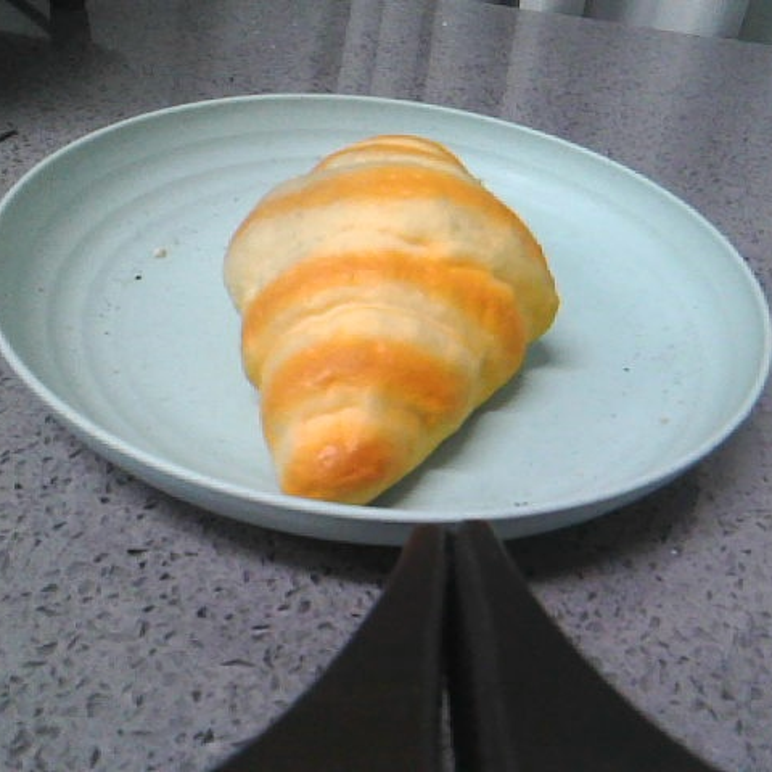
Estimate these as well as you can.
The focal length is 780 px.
tool tip to the bread at (380,306) along axis - 65 millimetres
gripper advance to level with the pale green plate at (647,404) - 95 millimetres
left or right the bread at (380,306) - Left
